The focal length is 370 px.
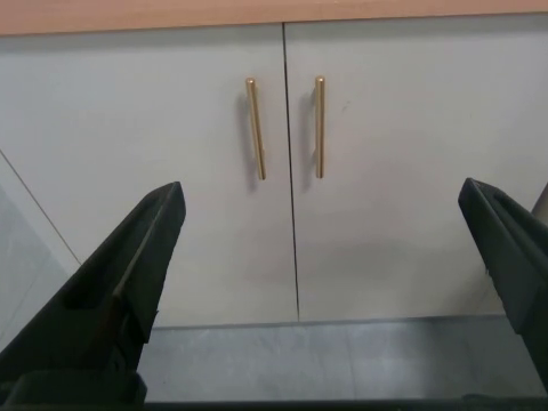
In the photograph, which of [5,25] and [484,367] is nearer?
[5,25]

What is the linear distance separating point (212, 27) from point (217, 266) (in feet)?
1.466

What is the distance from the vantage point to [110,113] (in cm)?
50.3

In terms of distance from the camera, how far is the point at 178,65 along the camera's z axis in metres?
0.456

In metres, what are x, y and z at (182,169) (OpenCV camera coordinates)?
(-0.136, -0.053, 0.569)

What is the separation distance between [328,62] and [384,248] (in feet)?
1.266

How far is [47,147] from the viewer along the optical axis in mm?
541

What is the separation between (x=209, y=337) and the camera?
99.9 centimetres

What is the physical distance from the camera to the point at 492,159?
0.554 m

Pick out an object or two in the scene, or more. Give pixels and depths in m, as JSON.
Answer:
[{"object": "cabinet doors", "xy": [391, 171], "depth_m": 0.573}]

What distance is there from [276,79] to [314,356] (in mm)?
729

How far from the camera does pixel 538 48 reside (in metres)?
0.434

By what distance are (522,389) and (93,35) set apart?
1.085 m

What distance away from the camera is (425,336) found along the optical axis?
95.6cm

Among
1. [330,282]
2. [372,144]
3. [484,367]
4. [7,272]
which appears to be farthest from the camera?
[484,367]

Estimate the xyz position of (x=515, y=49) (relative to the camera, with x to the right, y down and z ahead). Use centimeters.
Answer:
(29.1, -18.8, 43.4)

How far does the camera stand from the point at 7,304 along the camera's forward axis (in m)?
0.606

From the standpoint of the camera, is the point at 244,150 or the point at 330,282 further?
the point at 330,282
